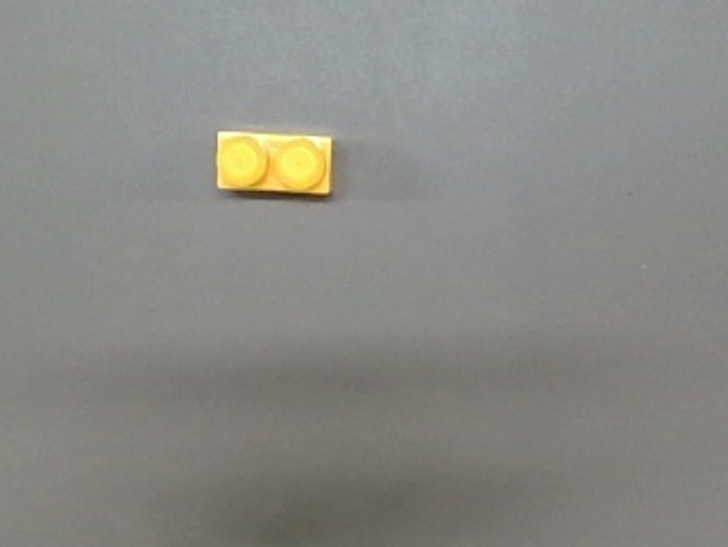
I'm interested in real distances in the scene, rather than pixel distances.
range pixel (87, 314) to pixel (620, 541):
37.0 cm.
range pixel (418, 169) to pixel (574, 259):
11.0 cm.
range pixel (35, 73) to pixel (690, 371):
43.3 cm.
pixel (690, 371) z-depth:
54.4 cm.
